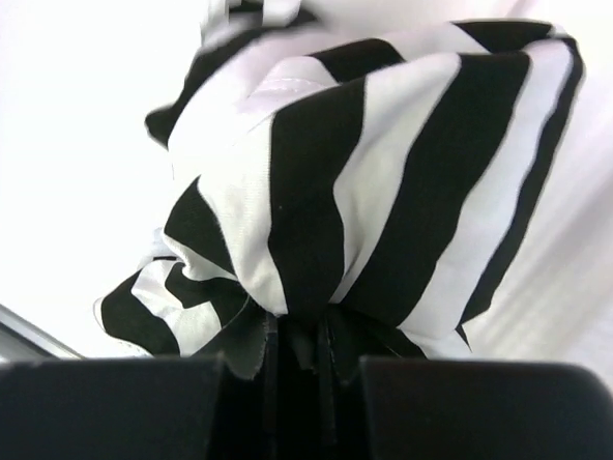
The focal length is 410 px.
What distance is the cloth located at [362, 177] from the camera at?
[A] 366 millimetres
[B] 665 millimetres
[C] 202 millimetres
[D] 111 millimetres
D
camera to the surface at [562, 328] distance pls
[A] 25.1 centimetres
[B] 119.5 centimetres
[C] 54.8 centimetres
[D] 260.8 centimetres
A
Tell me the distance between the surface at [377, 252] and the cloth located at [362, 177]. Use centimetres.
2.3 centimetres
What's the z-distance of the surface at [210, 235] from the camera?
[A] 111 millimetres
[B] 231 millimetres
A
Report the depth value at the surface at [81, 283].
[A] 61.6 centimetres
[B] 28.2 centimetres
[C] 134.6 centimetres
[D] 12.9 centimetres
B
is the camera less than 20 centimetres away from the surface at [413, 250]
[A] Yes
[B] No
A
